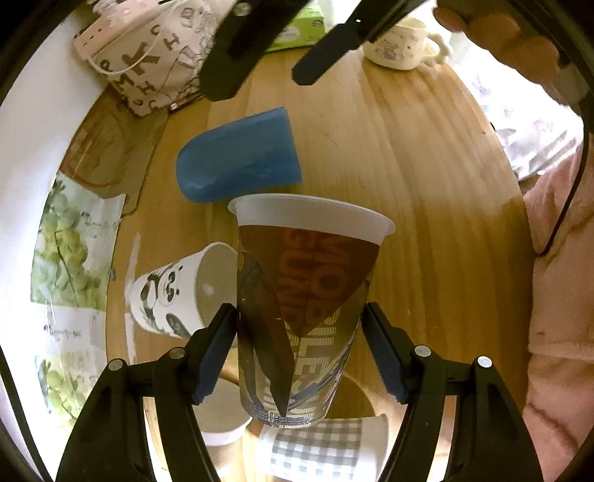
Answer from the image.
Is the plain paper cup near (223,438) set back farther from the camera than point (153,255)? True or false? False.
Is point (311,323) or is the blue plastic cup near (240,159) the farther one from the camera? The blue plastic cup near (240,159).
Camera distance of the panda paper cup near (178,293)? 12.1 centimeters.
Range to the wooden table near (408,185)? 18.6 centimeters.
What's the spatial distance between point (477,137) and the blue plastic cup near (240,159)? 27.5 centimeters.
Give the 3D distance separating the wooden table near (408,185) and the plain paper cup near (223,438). 24.7 centimeters.
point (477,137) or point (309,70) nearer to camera Point (309,70).
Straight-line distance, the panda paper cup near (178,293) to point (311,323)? 8.3 centimeters.
